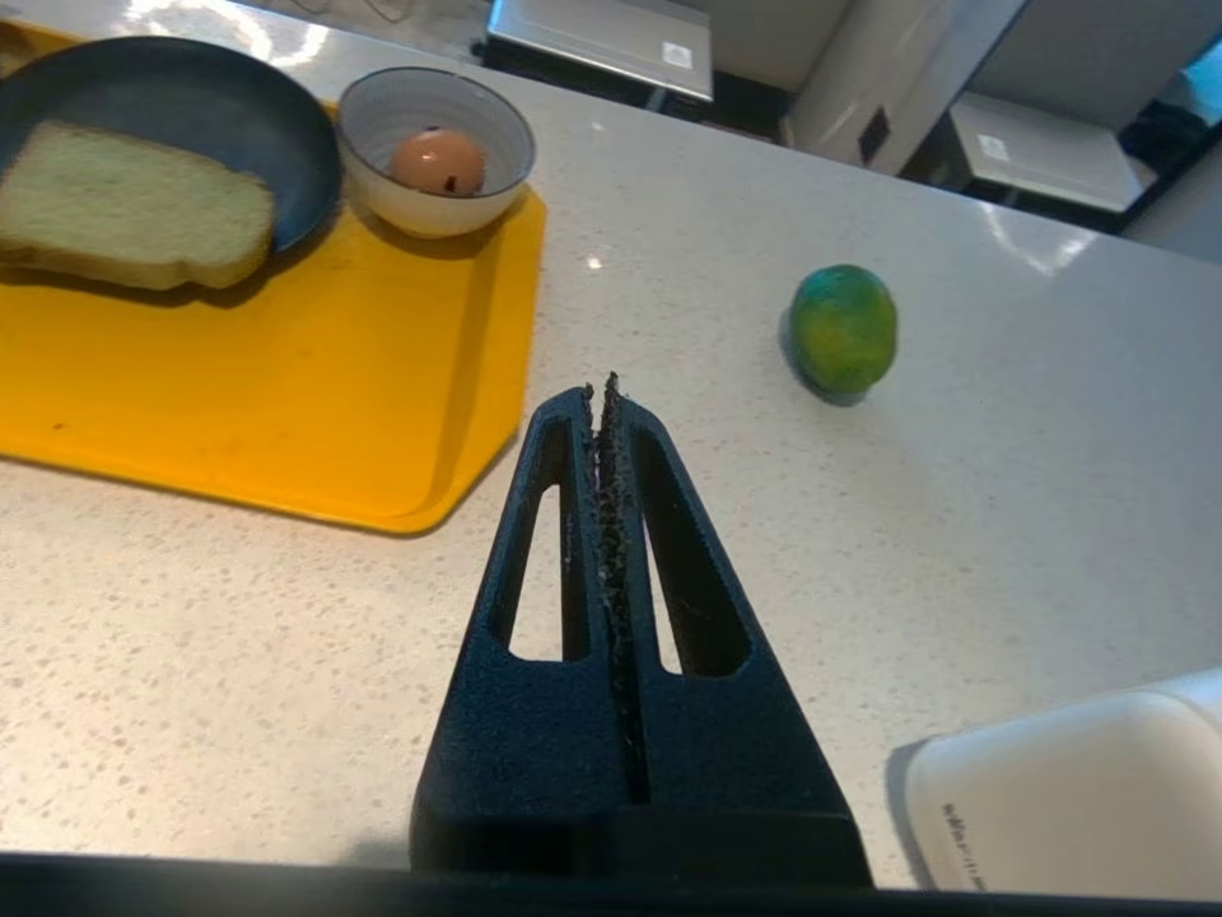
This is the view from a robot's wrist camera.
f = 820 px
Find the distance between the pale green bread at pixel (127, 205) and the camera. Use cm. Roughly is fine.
about 42 cm
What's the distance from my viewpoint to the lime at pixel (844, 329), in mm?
about 474 mm
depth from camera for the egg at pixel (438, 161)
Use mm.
about 483 mm
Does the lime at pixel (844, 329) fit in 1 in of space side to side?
no
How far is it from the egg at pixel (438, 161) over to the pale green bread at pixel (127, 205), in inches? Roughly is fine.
about 7 in
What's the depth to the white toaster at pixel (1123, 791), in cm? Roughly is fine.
about 27 cm
